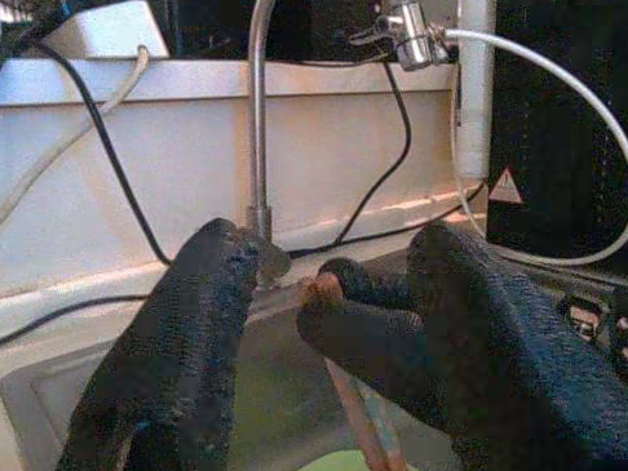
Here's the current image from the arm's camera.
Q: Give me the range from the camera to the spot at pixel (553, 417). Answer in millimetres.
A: Somewhere near 62 mm.
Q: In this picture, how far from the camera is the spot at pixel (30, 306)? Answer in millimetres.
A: That's 456 mm.
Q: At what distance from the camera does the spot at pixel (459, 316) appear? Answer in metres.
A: Roughly 0.080 m.
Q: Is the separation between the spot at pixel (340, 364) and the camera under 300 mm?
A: yes
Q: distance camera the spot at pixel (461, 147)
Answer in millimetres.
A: 707 mm or so.
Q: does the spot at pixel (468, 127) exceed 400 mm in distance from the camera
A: yes
